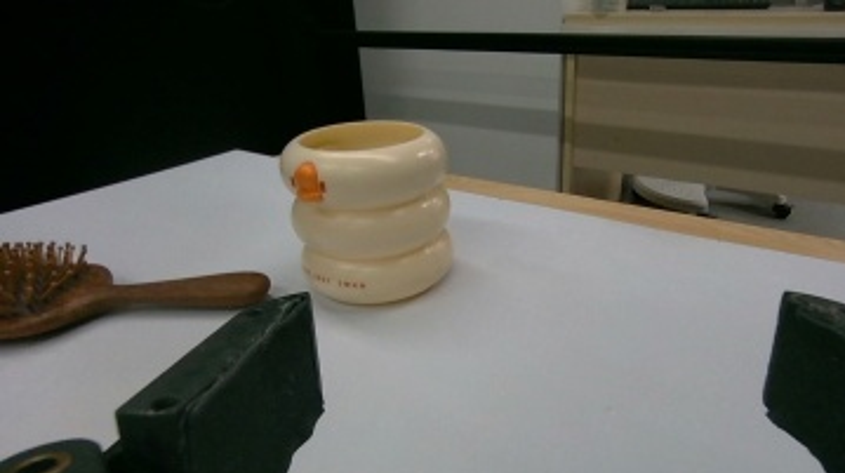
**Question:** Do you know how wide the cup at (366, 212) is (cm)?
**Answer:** 9.5 centimetres

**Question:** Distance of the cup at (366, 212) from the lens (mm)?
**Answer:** 298 millimetres

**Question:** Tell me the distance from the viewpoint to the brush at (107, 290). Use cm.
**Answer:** 32.0 centimetres

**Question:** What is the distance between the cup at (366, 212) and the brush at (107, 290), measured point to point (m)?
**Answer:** 0.177 metres

